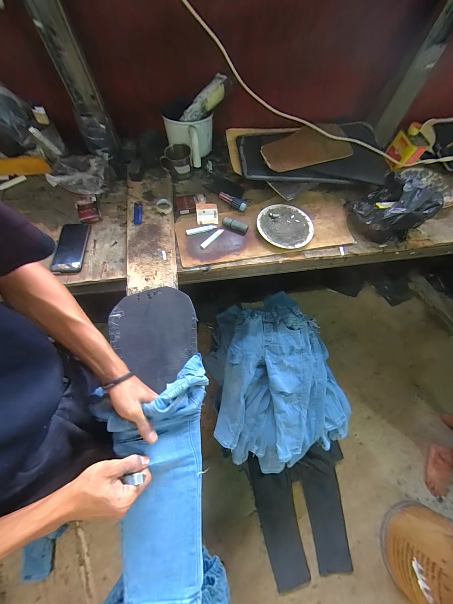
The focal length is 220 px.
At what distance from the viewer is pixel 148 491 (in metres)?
0.387

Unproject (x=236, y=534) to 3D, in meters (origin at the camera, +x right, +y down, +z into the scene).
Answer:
(0.048, 1.065, 1.020)

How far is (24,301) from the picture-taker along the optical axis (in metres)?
0.345

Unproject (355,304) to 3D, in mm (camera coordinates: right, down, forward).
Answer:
(838, 18, 1445)

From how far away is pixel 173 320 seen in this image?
531 mm

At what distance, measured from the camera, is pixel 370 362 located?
1.342m

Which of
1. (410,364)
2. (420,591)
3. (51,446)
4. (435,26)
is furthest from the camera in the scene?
(410,364)

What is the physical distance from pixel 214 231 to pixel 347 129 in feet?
1.972

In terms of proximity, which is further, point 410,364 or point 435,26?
point 410,364

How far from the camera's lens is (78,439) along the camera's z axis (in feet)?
1.258

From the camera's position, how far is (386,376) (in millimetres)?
1310

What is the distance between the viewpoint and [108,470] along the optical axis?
340 mm

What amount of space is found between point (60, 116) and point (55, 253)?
1.378ft

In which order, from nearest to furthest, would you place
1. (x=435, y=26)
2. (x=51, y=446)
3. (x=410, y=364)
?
(x=51, y=446) < (x=435, y=26) < (x=410, y=364)

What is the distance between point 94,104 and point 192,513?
1.026m

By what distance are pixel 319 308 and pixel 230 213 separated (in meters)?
0.969

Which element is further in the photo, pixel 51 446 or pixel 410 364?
pixel 410 364

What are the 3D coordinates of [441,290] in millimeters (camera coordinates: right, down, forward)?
(1454, -78, 1509)

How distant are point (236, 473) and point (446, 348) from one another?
145.6cm

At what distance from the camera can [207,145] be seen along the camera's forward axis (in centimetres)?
77.4

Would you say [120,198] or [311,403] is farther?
[311,403]

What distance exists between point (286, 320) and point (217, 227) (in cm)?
40.2

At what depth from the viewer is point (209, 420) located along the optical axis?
3.876ft
